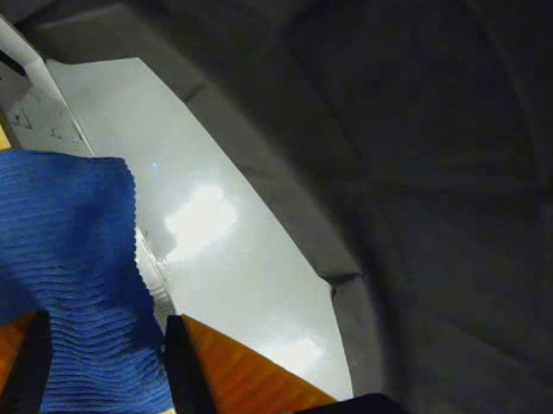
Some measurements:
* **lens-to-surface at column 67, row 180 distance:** 0.115 metres
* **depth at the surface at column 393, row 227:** 0.767 metres
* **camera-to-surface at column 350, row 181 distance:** 0.779 metres
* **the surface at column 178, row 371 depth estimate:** 0.115 metres
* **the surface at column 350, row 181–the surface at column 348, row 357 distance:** 0.672 metres
